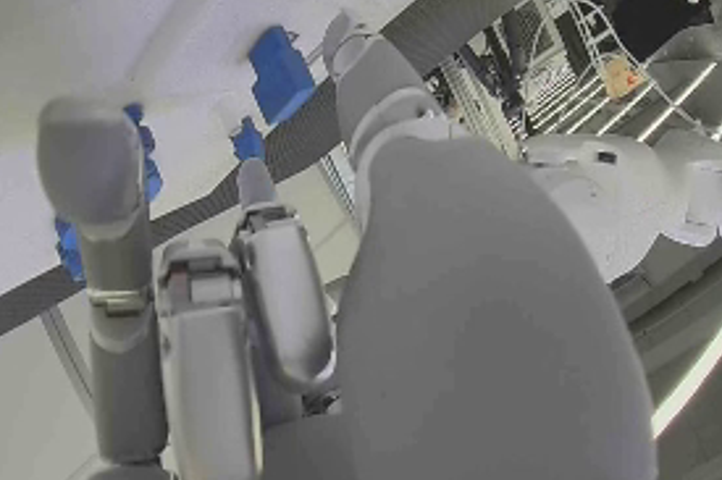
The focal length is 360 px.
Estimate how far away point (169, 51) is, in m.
0.10
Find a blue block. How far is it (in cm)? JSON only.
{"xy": [284, 82], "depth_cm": 13.2}
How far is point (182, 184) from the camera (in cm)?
25.3
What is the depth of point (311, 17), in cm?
14.8
